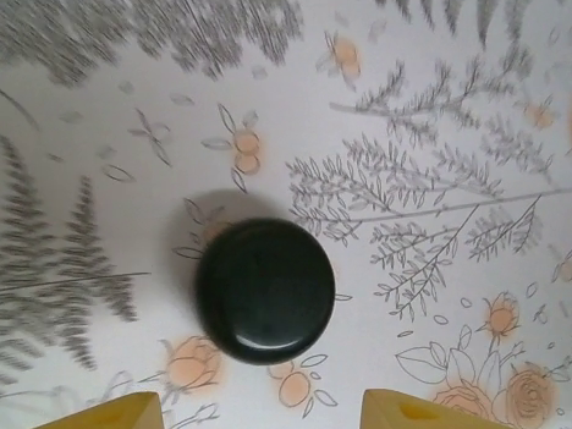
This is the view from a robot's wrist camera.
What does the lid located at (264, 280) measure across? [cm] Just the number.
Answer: 5
